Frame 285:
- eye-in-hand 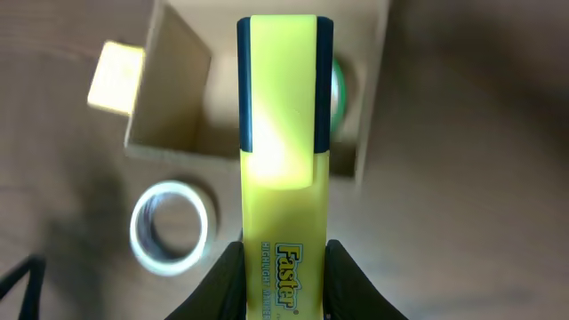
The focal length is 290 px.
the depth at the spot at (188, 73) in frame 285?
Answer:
Roughly 0.301 m from the viewpoint.
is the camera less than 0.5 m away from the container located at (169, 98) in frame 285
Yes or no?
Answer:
Yes.
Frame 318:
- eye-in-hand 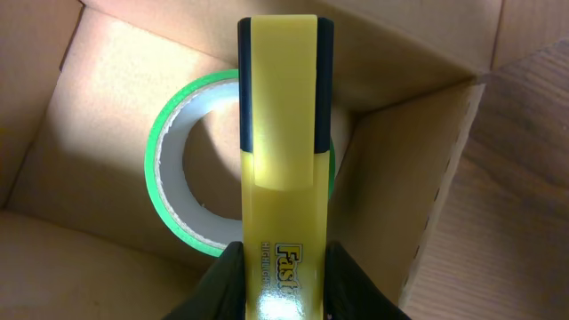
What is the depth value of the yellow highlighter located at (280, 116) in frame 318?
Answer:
Approximately 0.074 m.
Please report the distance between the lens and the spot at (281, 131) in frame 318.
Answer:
Its depth is about 0.075 m.
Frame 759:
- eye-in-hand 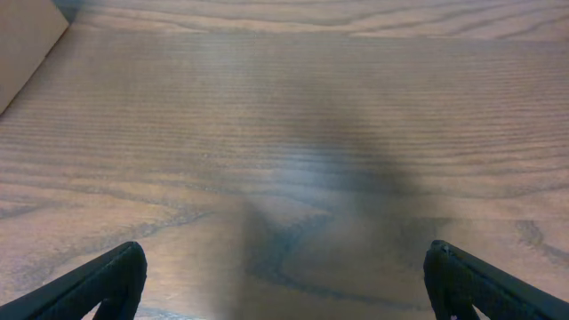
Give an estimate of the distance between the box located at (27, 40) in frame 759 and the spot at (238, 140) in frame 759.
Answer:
Best guess: 0.213 m.
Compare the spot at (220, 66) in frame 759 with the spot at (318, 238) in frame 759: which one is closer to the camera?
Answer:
The spot at (318, 238) in frame 759.
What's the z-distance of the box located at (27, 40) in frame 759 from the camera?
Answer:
Its depth is about 0.250 m.
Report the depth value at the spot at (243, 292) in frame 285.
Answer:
The depth is 0.083 m.
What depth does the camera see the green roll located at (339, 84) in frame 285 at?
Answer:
Approximately 0.280 m.
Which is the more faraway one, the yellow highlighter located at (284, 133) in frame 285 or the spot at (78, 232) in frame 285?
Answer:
It's the spot at (78, 232) in frame 285.
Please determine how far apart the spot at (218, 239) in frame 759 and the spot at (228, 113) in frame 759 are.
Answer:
It comes to 0.100 m.
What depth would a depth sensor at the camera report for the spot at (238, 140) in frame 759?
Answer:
It's 0.219 m away.
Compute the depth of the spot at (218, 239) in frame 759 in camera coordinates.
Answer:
The camera is 0.183 m from the spot at (218, 239) in frame 759.
